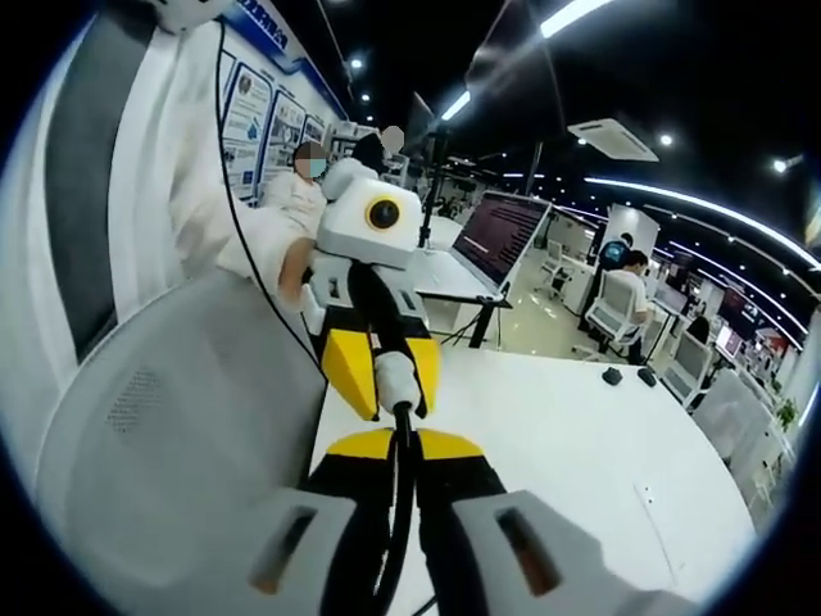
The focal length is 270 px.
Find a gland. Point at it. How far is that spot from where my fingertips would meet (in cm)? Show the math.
Where the fingertips would meet: at (417, 433), depth: about 12.5 cm
Gland: at (394, 381), depth: about 13.4 cm
Ahead = object depth - fingertip depth = 13.4 - 12.5 = 0.9 cm
Right of the fingertips: about -1.2 cm
Down from the fingertips: about -2.5 cm
Total distance = sqrt(ahead^2 + right^2 + down^2) = sqrt(0.9^2 + (-1.2)^2 + (-2.5)^2) = 2.9 cm
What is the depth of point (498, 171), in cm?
462.2
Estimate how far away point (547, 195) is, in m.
5.286
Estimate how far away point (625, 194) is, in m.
4.098
